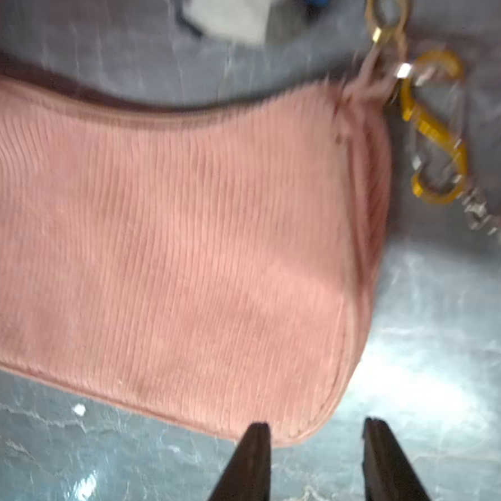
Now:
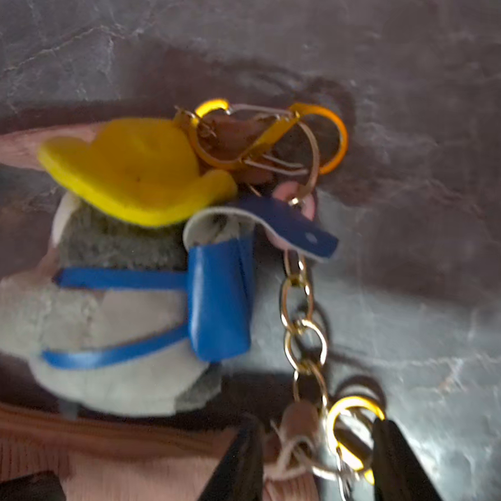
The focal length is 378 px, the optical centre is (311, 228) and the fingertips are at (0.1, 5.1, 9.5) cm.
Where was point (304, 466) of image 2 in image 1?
[388, 77]
